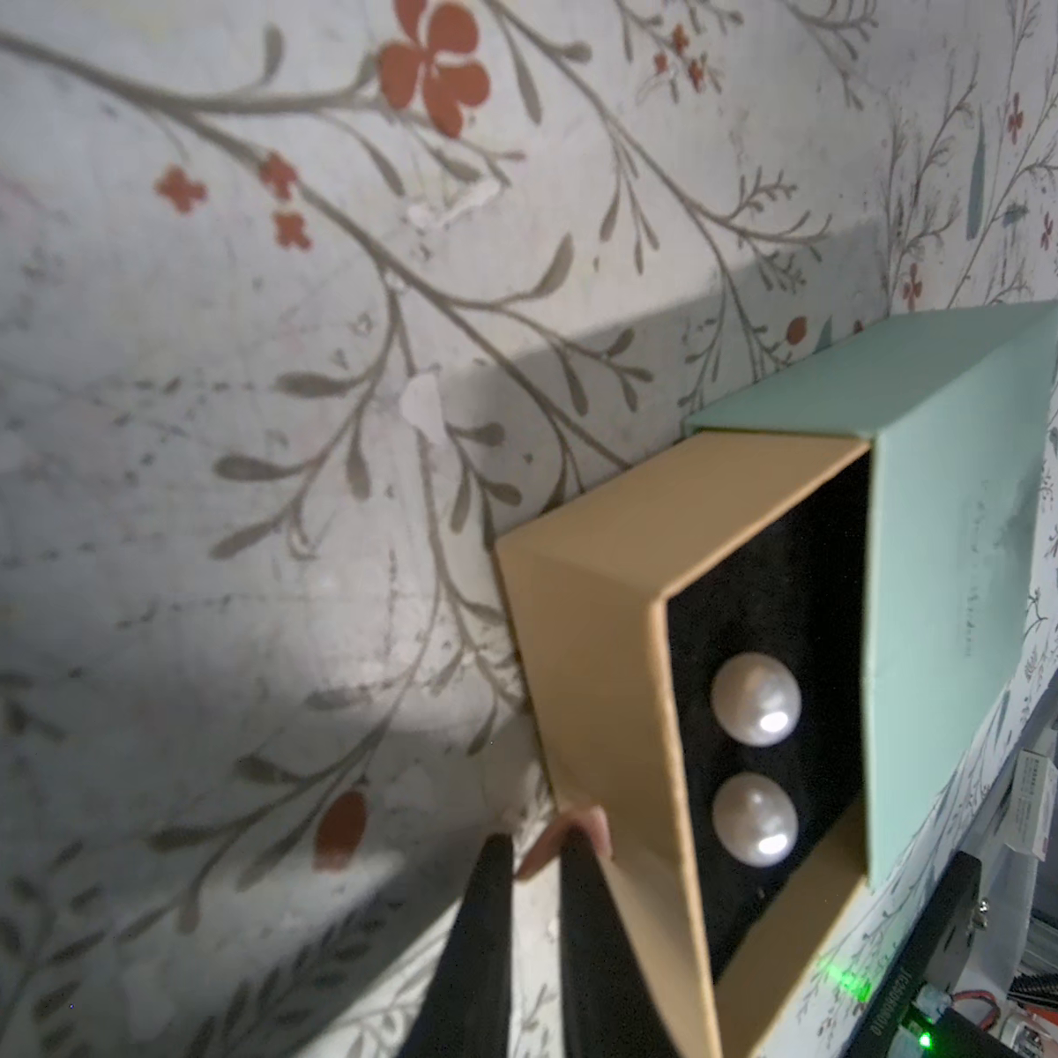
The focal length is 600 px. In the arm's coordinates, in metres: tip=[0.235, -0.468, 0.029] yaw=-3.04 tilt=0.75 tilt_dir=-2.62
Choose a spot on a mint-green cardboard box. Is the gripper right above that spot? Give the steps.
Mint-green cardboard box: pixel (935, 383)
Where the gripper would land: (523, 857)
Gap right in the image ≈ 0.063 m
Gap up in the image ≈ 0.071 m
Image right, in the arm's axes = (cos(yaw), sin(yaw)) = (cos(-3.04), sin(-3.04)) = (-0.995, -0.101)
Image up, in the arm's axes = (-sin(yaw), cos(yaw)) = (0.101, -0.995)
Move = gap right × image right + gap up × image up = 0.063 × (-0.995, -0.101) + 0.071 × (0.101, -0.995) = (-0.056, -0.077) m
Target = tip + move = (0.235, -0.468) + (-0.056, -0.077) = (0.179, -0.545) m
Length of the move = √((-0.056)² + (-0.077)²) = 0.095 m
Lined up (within 0.02 m)? 0.095 ≥ 0.02, so no
